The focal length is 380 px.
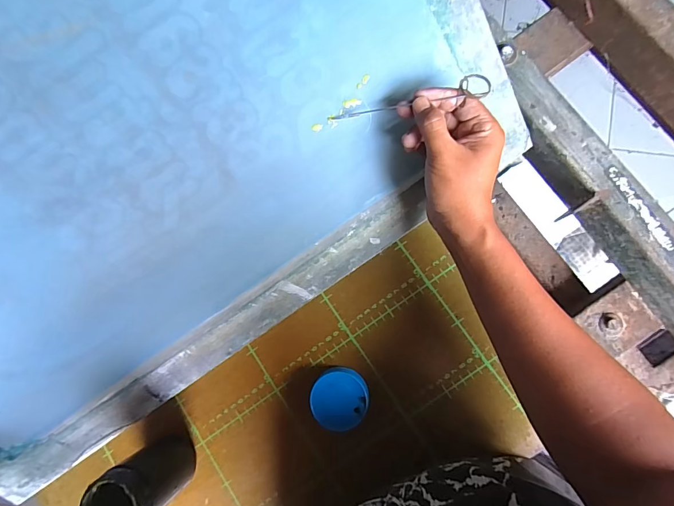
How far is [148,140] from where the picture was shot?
310 mm

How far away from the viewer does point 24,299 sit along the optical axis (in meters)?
0.341

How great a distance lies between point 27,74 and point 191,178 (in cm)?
12.9

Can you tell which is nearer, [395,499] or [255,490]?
[395,499]

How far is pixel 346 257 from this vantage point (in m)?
0.390

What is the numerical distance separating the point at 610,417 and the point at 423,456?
0.195 m

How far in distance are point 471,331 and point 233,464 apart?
296mm

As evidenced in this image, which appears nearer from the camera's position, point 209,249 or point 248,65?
point 248,65

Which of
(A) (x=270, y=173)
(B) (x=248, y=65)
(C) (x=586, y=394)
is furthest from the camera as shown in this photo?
(A) (x=270, y=173)

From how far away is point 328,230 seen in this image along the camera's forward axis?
37.5 centimetres

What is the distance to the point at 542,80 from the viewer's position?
371 mm

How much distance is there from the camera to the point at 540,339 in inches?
11.50

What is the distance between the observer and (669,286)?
34.7cm

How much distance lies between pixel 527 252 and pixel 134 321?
1.424ft

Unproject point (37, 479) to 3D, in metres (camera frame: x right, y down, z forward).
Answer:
(-0.324, 0.245, 0.414)

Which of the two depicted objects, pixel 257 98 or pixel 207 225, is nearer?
pixel 257 98

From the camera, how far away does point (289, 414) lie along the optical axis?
414 millimetres

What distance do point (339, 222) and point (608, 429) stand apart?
0.876ft

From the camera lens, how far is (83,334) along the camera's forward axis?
362 mm

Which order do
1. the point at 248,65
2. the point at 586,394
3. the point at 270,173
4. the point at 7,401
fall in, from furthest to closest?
the point at 7,401
the point at 270,173
the point at 248,65
the point at 586,394

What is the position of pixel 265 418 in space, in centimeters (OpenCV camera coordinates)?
(-7.9, 18.1, 41.7)

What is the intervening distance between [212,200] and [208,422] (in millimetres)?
253

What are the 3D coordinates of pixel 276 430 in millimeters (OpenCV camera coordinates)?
(-66, 193, 414)
